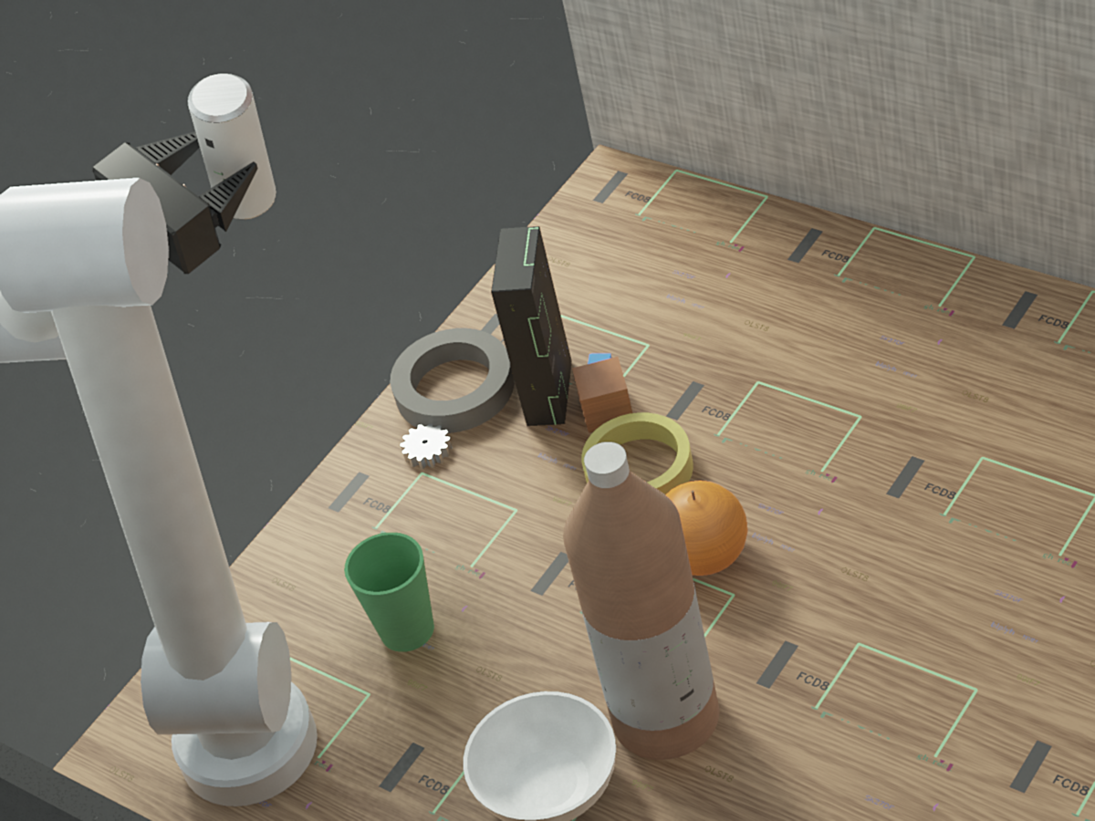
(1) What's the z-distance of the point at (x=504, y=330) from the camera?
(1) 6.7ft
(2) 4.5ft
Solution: 1
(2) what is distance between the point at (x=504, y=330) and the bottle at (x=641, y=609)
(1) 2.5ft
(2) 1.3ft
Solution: 2
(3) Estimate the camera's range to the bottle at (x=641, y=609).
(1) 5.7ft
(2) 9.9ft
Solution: 1
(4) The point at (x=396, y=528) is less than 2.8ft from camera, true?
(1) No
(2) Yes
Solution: 1
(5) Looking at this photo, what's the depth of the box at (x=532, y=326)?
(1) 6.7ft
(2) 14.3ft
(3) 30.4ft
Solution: 1
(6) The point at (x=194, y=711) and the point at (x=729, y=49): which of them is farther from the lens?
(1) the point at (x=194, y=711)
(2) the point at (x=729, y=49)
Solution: 2
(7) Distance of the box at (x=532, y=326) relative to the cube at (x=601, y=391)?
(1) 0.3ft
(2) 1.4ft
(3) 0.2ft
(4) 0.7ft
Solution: 1
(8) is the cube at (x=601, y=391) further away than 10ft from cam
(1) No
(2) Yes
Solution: 1
